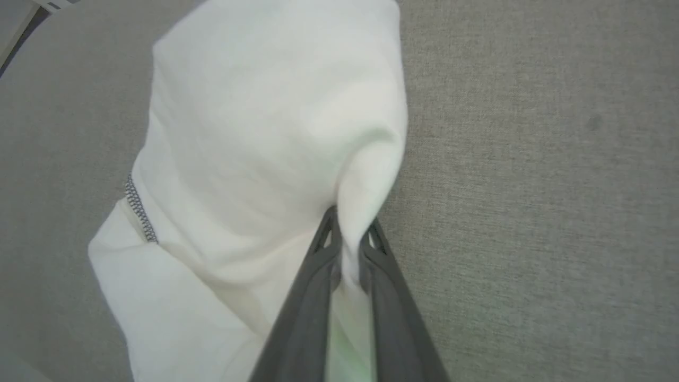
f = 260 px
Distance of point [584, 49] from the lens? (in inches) Around 5.5 inches
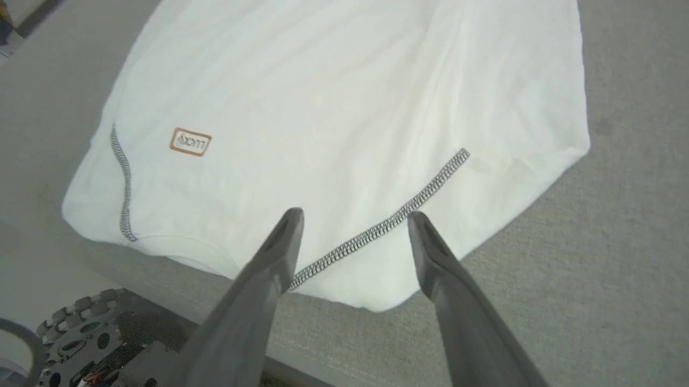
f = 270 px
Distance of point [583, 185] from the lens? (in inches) Around 6.1 inches
